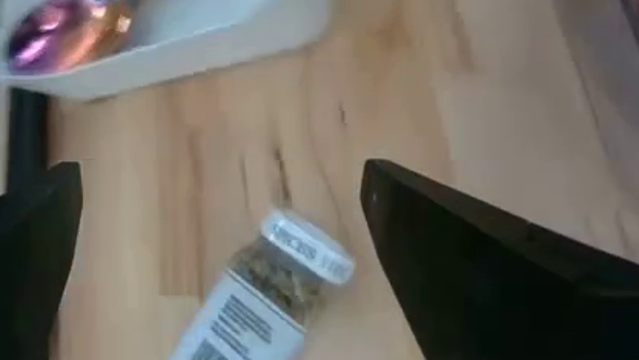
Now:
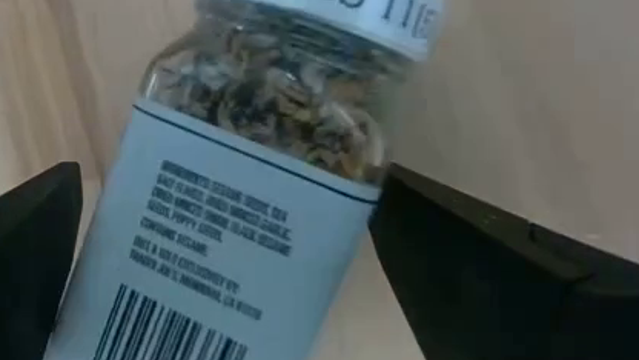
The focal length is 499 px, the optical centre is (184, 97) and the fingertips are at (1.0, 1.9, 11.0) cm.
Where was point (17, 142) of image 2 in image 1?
[162, 273]
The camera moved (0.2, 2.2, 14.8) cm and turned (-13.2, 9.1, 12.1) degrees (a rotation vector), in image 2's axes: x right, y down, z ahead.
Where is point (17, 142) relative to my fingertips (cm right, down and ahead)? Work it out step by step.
Same point in image 1: (162, 273)
Lens distortion: small
Corrected for the turn = (162, 273) rotated by (13.2, -9.1, -12.1) degrees = (109, 162)
Parallax in x = 109 - 17 = 92 px
Pixels from centre = 109 - 184 = -75 px
Depth = (focal length * move right - pixels from centre * move ahead) / parallax = (499 * 0.2 - (-75) * 14.8) / 92 = (99.8 - (-1110)) / 92 = 1209.8 / 92 = 13.2 cm
Right of the camera = (x - centre x) * depth / focal length = (17 - 184) * 13.2 / 499 = -4.4 cm
Down from the camera = (y - centre y) * depth / focal length = (142 - 97) * 13.2 / 499 = 1.2 cm
Offset = (right, down, depth) - fingertips = (-4.4, 1.2, 13.2) - (1.0, 1.9, 11.0) = (-5.4, -0.7, 2.2) cm
Would the fingertips close on that exact spot? no
